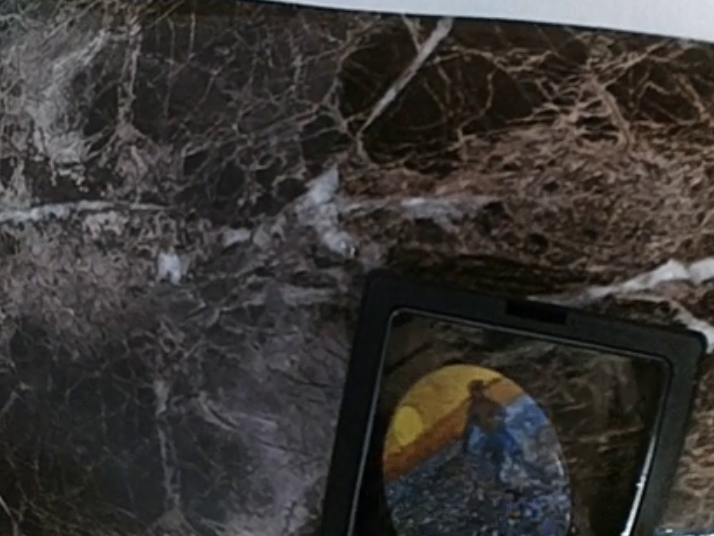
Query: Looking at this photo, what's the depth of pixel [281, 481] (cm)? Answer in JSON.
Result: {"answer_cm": 13.4}
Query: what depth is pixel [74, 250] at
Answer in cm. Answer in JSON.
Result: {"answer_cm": 15.5}
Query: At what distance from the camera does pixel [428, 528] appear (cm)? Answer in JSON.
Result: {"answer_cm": 10.5}
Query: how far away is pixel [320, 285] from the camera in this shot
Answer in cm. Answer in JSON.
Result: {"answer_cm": 13.4}
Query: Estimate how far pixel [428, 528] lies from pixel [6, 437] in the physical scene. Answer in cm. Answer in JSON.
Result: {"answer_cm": 13.5}
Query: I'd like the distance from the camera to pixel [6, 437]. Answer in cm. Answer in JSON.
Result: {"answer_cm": 16.1}
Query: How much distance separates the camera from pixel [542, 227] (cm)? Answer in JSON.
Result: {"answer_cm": 12.1}
